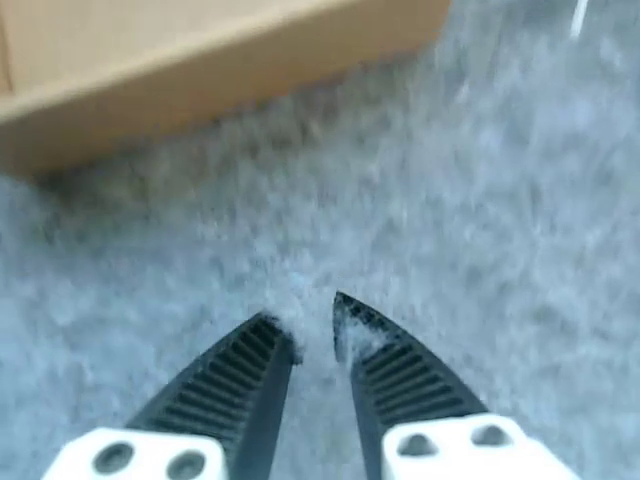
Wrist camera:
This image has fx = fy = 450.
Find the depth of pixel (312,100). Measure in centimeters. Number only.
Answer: 15.0
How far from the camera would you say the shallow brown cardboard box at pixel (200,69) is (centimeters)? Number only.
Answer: 12.4
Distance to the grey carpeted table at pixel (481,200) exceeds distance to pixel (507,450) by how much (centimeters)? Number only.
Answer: 6.6
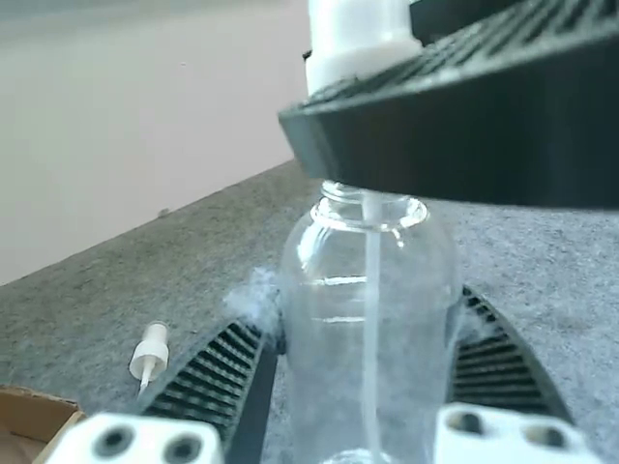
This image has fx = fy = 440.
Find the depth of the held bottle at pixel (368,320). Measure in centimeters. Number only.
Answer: 10.0
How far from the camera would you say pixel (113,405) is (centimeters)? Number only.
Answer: 27.7
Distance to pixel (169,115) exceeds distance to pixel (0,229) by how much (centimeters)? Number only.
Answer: 7.6
